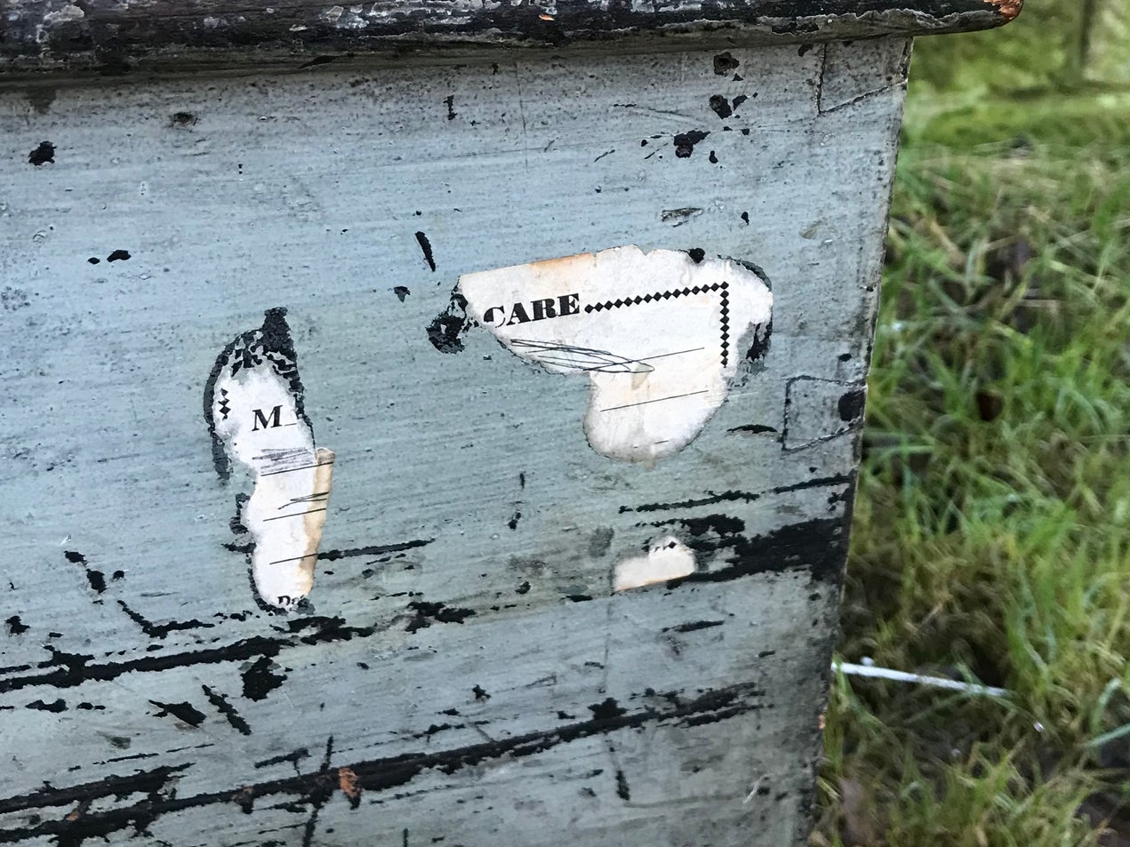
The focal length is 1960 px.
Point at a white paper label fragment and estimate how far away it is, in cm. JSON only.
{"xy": [630, 336], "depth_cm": 50.1}
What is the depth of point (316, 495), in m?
0.502
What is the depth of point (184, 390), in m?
0.482
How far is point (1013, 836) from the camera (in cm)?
75.2
